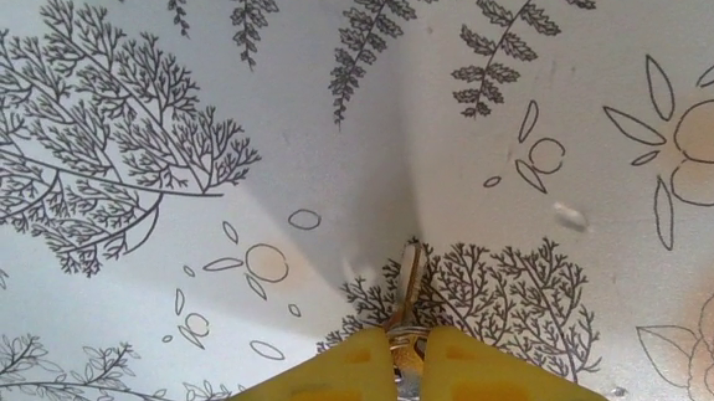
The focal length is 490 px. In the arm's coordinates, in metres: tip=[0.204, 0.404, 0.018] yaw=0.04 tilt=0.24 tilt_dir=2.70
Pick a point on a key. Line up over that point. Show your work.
Key: pixel (409, 270)
Spot straight below the gripper: (411, 341)
Gap right in the picture ≈ 0.000 m
Gap up in the picture ≈ 0.017 m
Picture right, in the arm's axes = (cos(yaw), sin(yaw)) = (cos(0.04), sin(0.04)) = (0.999, 0.040)
Picture up, in the arm's axes = (-sin(yaw), cos(yaw)) = (-0.040, 0.999)
Move = gap right * picture right + gap up * picture up = 0.000 * (0.999, 0.040) + 0.017 * (-0.040, 0.999) = (-0.001, 0.017) m
Target = tip + move = (0.204, 0.404) + (-0.001, 0.017) = (0.203, 0.421) m
Length of the move = sqrt((-0.001)^2 + 0.017^2) = 0.017 m
Lined up to begin with (within 0.02 m)? 0.017 < 0.02, so yes
